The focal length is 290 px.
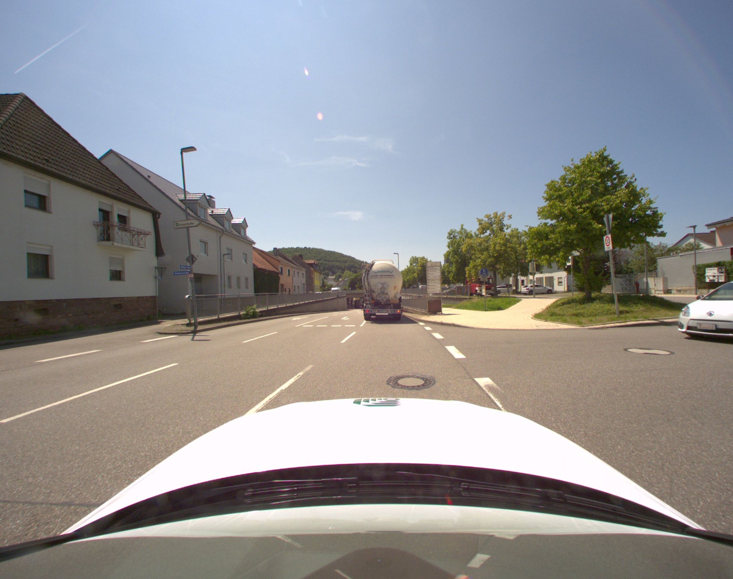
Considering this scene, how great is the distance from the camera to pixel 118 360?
23.5ft

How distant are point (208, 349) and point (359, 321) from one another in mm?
10743

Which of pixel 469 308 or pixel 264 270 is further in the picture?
pixel 264 270

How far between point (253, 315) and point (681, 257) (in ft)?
118

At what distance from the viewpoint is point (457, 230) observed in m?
39.2

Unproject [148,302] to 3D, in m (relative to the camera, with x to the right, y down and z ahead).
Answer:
(-13.80, 0.80, 18.49)

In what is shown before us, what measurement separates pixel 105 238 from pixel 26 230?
10.3 feet

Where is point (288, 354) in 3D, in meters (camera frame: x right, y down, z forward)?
(-1.95, 1.63, 7.25)

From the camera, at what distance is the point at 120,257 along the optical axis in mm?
16549

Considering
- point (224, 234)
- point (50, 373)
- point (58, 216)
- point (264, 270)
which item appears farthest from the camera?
point (264, 270)

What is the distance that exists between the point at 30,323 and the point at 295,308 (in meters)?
20.3

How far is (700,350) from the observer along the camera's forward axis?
5681 mm

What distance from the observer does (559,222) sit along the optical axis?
51.5ft

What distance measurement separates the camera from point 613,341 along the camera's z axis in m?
7.20

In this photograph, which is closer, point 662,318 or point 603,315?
point 662,318

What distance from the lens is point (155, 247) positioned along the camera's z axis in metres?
19.1

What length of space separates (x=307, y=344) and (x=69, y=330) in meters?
12.8

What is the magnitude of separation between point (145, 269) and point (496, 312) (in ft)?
73.4

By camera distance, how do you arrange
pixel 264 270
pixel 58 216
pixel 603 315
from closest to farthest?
pixel 603 315
pixel 58 216
pixel 264 270

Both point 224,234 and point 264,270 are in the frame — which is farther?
point 264,270

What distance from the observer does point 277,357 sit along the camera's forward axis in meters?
6.99

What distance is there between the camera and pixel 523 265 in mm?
45341

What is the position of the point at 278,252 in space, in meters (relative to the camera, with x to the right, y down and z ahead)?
(-19.52, -7.98, 64.11)
